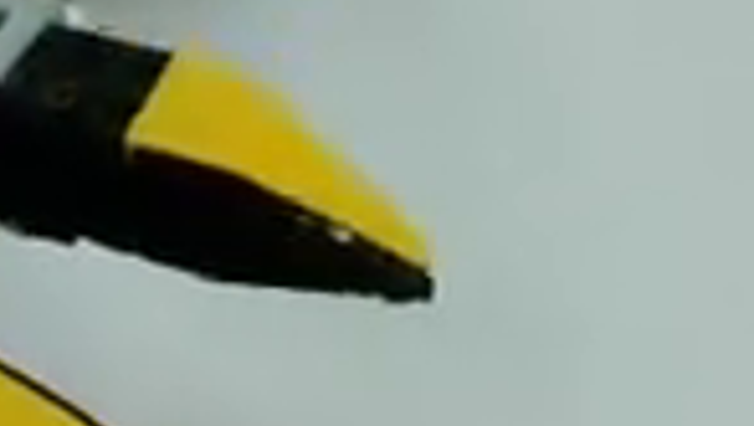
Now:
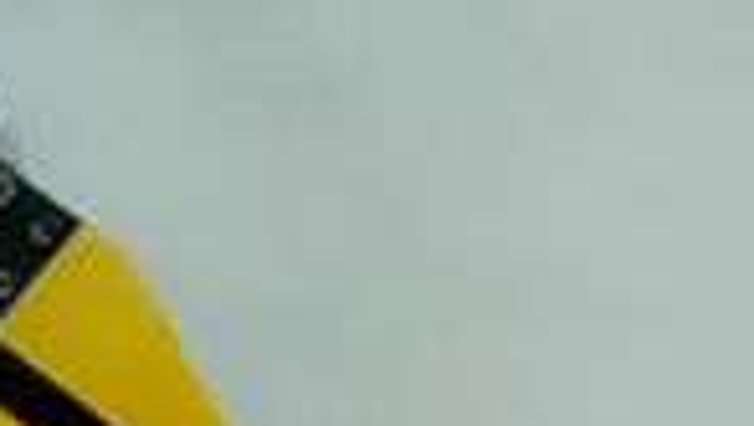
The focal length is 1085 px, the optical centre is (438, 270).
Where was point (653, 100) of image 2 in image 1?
[664, 228]
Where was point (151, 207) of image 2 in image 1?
[191, 357]
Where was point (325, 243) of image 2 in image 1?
[360, 385]
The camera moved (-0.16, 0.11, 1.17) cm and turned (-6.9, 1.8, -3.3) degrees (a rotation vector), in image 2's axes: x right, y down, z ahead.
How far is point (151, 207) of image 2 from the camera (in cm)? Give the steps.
In image 1: (191, 357)
Lens distortion: small
Corrected for the turn = (191, 357) rotated by (6.9, -1.8, 3.3) degrees = (154, 211)
Shift in y = 211 - 207 = 4 px, too small to triangulate
Depth ≈ 23.7 cm
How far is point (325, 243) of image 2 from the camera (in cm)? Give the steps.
In image 1: (360, 385)
Lens distortion: small
Corrected for the turn = (360, 385) rotated by (6.9, -1.8, 3.3) degrees = (323, 248)
Shift in y = 248 - 243 = 5 px, too small to triangulate
Depth ≈ 21.5 cm
